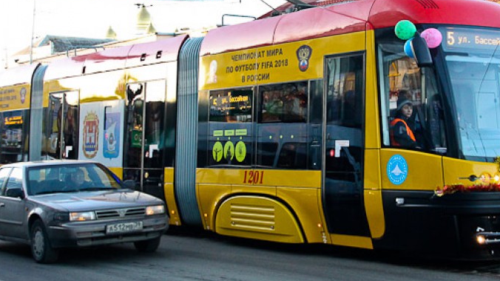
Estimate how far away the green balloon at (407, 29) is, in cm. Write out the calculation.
Endpoints: (394, 30), (417, 30)
Physical size ≈ 28.2 cm
Size in pixels = 417 − 394 = 23 px
Focal length ≈ 850 px
Distance from the camera = focal length × physical size / size in pixels = 850 × 28.2 / 23 = 1042.2 cm
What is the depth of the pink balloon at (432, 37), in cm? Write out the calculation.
Endpoints: (426, 28), (438, 46)
Physical size ≈ 26.8 cm
Size in pixels = √((438 − 426)² + (46 − 28)²) = 22 px
Distance from the camera = focal length × physical size / size in pixels = 850 × 26.8 / 22 = 1035.5 cm
